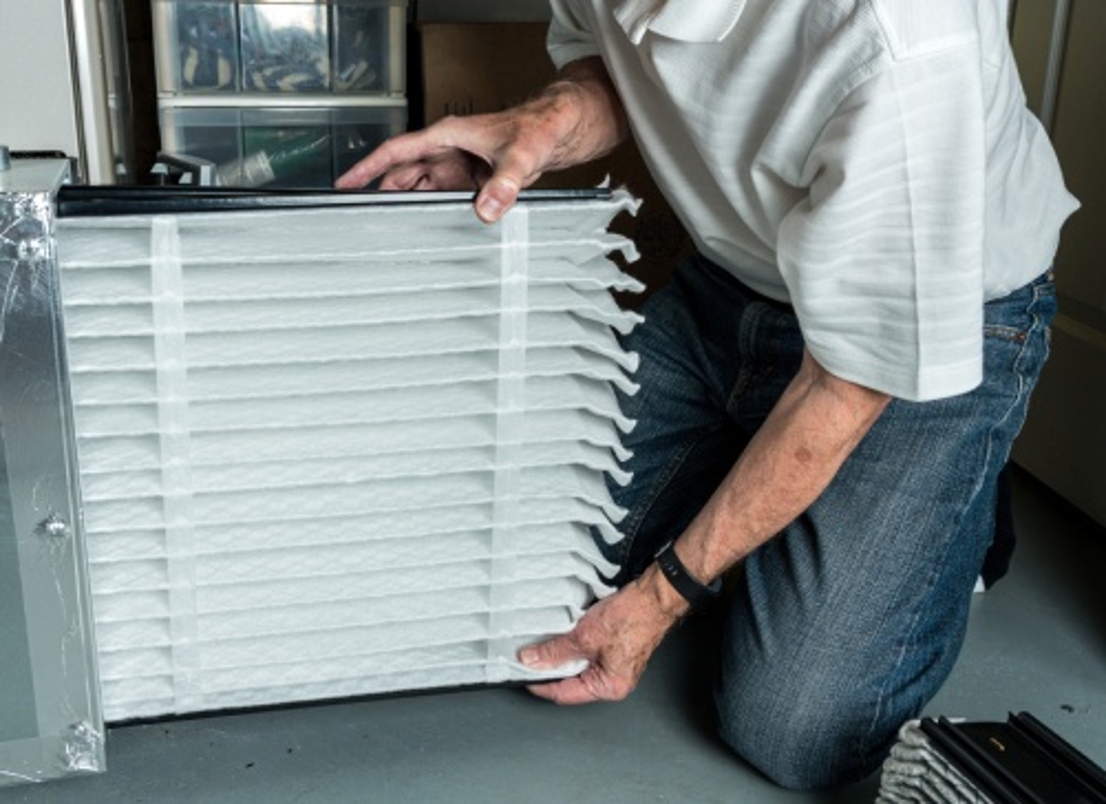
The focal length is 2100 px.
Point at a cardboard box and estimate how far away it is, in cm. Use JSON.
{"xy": [519, 78], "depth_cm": 288.4}
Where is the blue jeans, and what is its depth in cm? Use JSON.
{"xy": [848, 551], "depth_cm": 203.9}
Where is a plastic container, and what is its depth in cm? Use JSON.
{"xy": [279, 140], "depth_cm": 276.1}
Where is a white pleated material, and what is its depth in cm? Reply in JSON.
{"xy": [341, 445], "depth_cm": 180.2}
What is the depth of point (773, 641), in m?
2.06
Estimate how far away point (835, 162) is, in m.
1.75
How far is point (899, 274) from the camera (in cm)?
177.0
